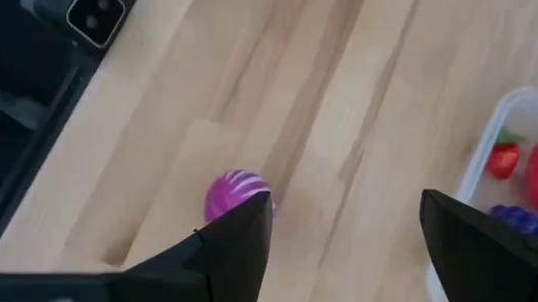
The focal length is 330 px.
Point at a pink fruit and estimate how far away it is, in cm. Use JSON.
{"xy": [240, 185], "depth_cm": 22.3}
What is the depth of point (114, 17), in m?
0.267
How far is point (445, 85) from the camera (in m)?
0.294
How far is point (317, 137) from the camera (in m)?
0.277
